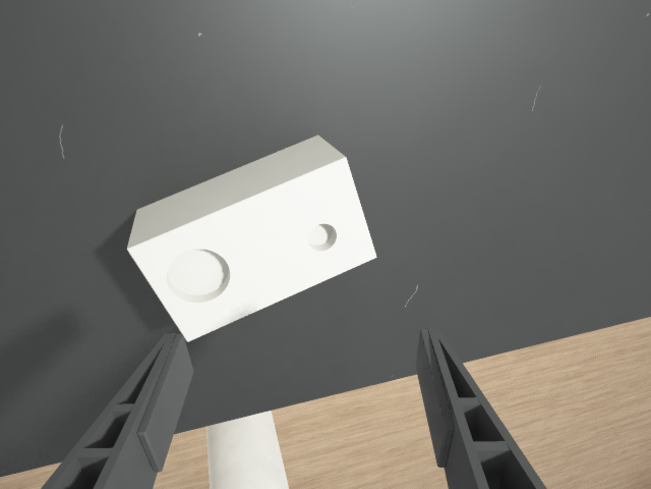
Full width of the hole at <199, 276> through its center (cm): 2.8 cm
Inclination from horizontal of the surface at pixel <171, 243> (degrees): 0°
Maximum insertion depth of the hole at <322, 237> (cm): 0.7 cm
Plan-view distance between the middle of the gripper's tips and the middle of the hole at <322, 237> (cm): 2.9 cm
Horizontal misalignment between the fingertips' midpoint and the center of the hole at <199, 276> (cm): 3.4 cm
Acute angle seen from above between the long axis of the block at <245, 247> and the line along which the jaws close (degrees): 17°
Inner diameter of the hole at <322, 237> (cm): 1.5 cm
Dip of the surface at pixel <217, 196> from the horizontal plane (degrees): 90°
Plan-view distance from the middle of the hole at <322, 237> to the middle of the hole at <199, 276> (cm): 6.1 cm
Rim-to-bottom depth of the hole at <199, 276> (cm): 0.7 cm
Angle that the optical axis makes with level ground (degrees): 60°
